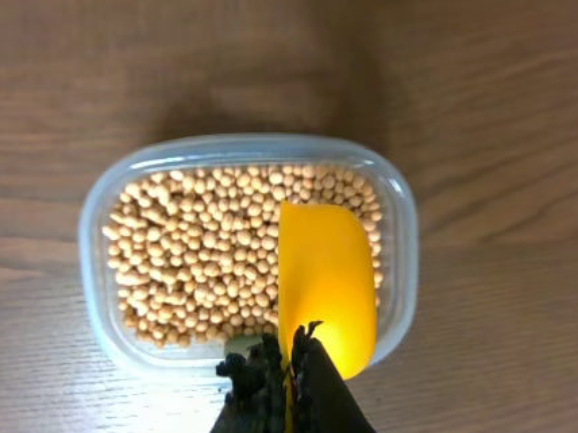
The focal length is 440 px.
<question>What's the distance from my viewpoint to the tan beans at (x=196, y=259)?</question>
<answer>about 22.3 centimeters</answer>
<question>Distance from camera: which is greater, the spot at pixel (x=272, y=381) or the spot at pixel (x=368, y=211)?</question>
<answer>the spot at pixel (x=368, y=211)</answer>
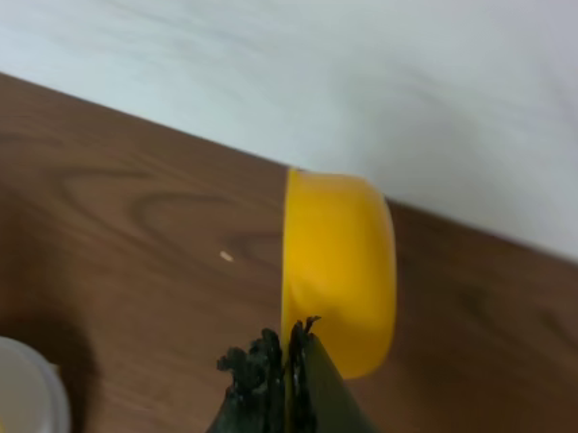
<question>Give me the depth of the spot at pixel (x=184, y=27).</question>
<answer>about 36.8 centimeters</answer>
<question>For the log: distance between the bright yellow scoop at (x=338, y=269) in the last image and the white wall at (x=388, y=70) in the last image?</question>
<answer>about 27.4 centimeters</answer>
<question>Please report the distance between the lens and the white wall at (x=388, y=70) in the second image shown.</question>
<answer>about 34.5 centimeters</answer>
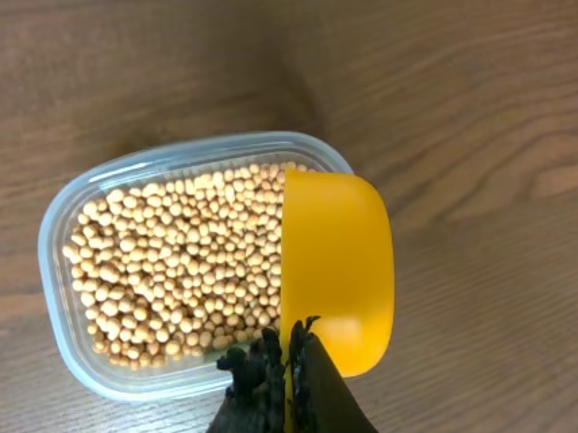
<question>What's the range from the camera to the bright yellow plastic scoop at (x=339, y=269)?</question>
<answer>about 11.2 centimeters</answer>
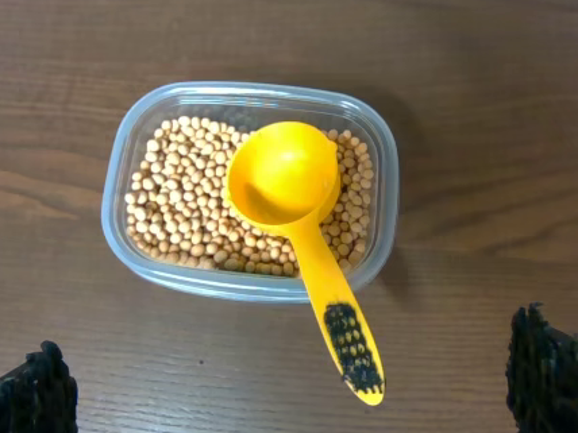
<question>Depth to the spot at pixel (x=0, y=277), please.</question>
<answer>about 30.4 centimeters</answer>
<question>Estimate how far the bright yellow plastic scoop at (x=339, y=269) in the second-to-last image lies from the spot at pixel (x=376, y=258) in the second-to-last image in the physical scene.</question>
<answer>about 1.1 centimeters</answer>
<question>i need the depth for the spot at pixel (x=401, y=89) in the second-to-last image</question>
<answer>about 30.9 centimeters</answer>
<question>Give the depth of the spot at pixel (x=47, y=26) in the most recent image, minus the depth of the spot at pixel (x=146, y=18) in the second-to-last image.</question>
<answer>6.8 centimeters</answer>
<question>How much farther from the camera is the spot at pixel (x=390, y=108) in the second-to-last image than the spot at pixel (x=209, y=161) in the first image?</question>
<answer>10.3 centimeters</answer>
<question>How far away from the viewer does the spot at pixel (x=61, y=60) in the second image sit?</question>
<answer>about 44.9 centimeters</answer>
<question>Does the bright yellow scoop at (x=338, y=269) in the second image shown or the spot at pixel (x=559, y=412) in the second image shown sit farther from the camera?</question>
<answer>the spot at pixel (x=559, y=412) in the second image shown</answer>
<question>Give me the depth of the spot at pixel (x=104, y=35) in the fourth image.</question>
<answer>about 34.7 centimeters</answer>
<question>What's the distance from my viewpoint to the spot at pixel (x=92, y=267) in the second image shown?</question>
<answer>about 39.5 centimeters</answer>
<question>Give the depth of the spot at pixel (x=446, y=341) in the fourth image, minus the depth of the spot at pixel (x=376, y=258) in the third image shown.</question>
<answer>16.9 centimeters</answer>
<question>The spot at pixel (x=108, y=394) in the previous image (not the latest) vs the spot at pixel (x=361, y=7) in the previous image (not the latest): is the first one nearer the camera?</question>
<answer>yes</answer>
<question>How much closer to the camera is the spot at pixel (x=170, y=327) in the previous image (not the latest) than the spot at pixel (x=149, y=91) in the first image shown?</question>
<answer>3.4 centimeters</answer>
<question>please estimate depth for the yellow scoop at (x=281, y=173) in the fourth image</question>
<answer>about 26.4 centimeters</answer>
